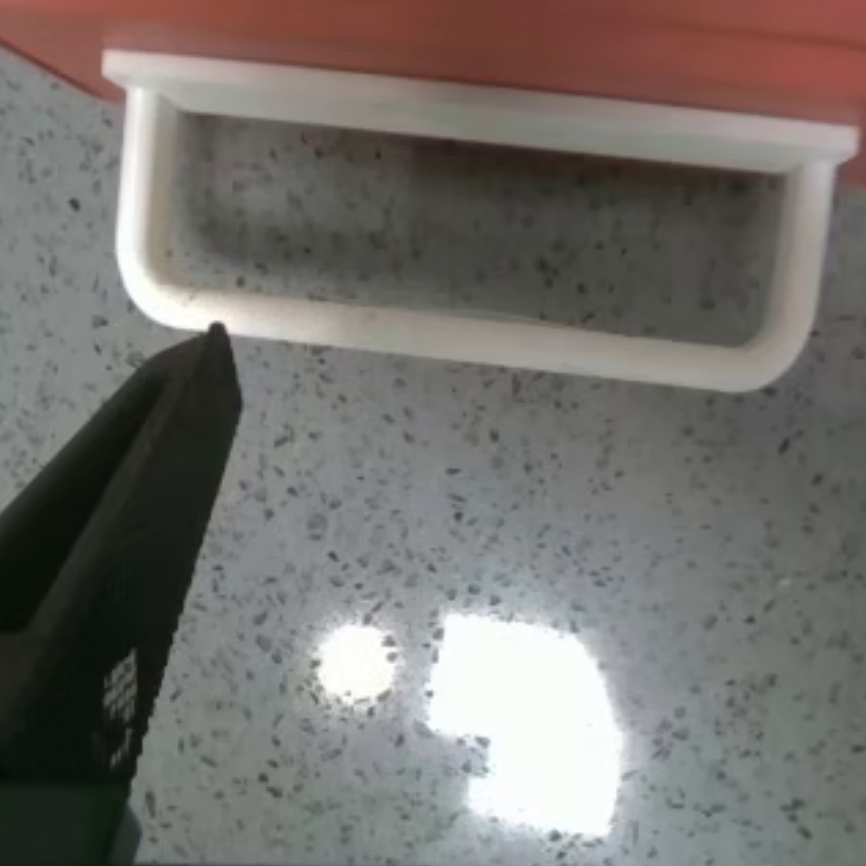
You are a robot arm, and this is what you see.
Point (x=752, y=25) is 7.7 cm above the counter.
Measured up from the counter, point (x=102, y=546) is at 15.3 cm.
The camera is 23.3 cm above the counter.
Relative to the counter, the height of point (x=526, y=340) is 4.4 cm.
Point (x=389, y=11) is 7.8 cm above the counter.
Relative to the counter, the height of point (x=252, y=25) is 7.9 cm.
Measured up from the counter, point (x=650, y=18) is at 7.7 cm.
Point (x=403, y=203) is 0.0 cm above the counter.
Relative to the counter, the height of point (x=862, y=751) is 0.0 cm.
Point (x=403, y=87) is 5.9 cm above the counter.
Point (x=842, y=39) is 7.7 cm above the counter.
